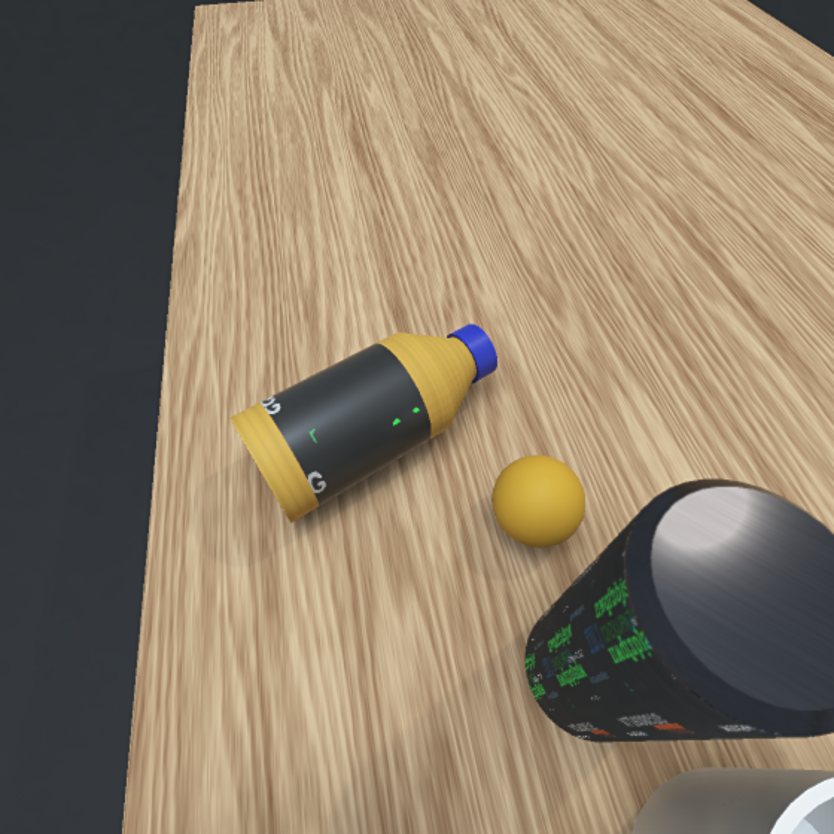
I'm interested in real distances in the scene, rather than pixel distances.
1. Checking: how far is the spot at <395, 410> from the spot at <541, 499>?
About 8 cm.
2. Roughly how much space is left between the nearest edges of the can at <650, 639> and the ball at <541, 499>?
About 2 cm.
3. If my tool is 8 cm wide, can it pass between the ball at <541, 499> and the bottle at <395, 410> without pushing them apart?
No.
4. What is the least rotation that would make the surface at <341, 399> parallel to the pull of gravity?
About 79 degrees.
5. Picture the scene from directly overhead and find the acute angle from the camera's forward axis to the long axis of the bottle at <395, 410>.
About 56 degrees.
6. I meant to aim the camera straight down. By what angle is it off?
About 33 degrees.
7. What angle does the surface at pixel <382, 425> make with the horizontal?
About 50 degrees.
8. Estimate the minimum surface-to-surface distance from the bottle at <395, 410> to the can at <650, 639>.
About 9 cm.
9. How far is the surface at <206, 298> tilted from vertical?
About 90 degrees.
